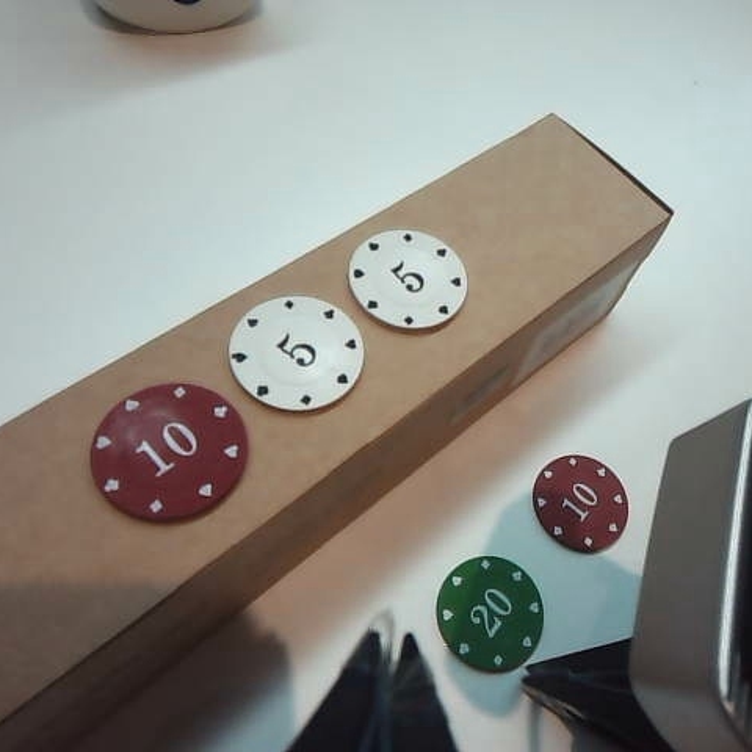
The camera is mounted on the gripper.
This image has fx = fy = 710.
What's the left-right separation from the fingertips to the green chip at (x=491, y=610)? The left/right gap between the gripper fingers and the green chip at (x=491, y=610) measures 2.0 cm right.
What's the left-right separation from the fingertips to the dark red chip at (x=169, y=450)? The left/right gap between the gripper fingers and the dark red chip at (x=169, y=450) measures 6.7 cm left.
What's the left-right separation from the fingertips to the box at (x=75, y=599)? The left/right gap between the gripper fingers and the box measures 8.2 cm left.
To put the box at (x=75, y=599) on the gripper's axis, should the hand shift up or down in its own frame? For pointing at the box at (x=75, y=599), the required vertical shift in the gripper frame is down.
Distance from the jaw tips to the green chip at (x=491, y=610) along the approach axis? Looking down the gripper's axis, the fingertips are behind the green chip at (x=491, y=610) by 11.7 cm.
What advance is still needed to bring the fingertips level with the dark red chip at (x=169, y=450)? Along the gripper's pointing direction, the dark red chip at (x=169, y=450) lies ahead of the fingertips by 9.0 cm.
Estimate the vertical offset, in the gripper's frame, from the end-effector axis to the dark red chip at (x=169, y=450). For the arm to point straight at the dark red chip at (x=169, y=450), its up/down shift in the gripper's own frame is 2.9 cm down.
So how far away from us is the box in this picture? The range from the camera to the box is 17.0 cm.
